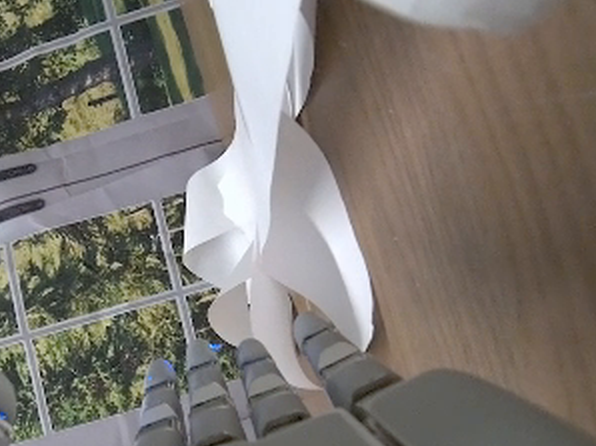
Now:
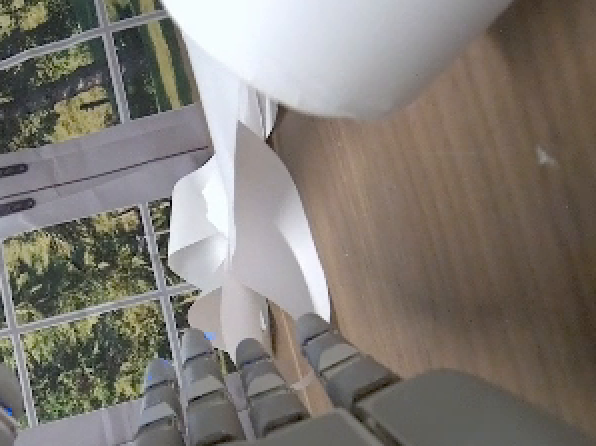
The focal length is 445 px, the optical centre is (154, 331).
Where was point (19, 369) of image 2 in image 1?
[31, 375]
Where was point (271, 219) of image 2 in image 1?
[301, 206]
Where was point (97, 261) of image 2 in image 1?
[109, 261]
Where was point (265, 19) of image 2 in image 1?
out of view
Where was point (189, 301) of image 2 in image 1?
[207, 299]
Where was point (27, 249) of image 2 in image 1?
[37, 251]
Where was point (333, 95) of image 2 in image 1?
out of view
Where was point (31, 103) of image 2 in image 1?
[38, 101]
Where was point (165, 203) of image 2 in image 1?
[178, 199]
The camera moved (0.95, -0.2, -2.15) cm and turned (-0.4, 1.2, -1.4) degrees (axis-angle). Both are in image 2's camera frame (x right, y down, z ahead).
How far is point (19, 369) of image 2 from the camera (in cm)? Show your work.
In image 1: (31, 375)
Lens distortion: small
Without the rotation = (31, 375) rotated by (0.4, -1.2, 1.4) degrees = (20, 369)
Parallax in x = 20 - 19 = 1 px, too small to triangulate
Estimated depth: about 57.8 cm
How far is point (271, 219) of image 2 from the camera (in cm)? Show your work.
In image 1: (301, 206)
Lens distortion: small, but non-square pixels can throw off triangulation
Estimated depth: about 30.7 cm
